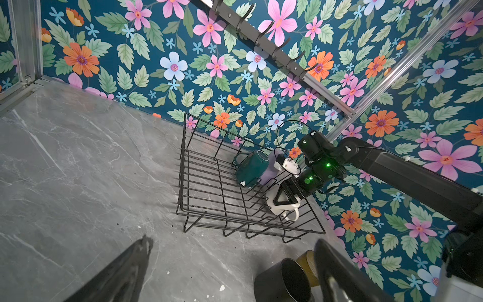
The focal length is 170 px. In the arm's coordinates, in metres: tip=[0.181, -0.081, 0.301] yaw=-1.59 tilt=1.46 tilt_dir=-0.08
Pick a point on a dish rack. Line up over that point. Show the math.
Dish rack: at (218, 204)
Where the gripper would land: below the picture
Error right in the picture: about 0.130 m
Error up in the picture: about 0.293 m
Picture right, in the arm's axes = (cos(yaw), sin(yaw)) = (cos(-1.59), sin(-1.59)) = (-0.019, -1.000)
Picture up, in the arm's axes = (-sin(yaw), cos(yaw)) = (1.000, -0.019)
Move = error right * picture right + error up * picture up = 0.130 * (-0.019, -1.000) + 0.293 * (1.000, -0.019) = (0.291, -0.136) m
Goal = tip + move = (0.181, -0.081) + (0.291, -0.136) = (0.472, -0.217) m
Length of the move = sqrt(0.291^2 + (-0.136)^2) = 0.321 m
Lined up before the move (within 0.02 m)? 0.321 >= 0.02, so no
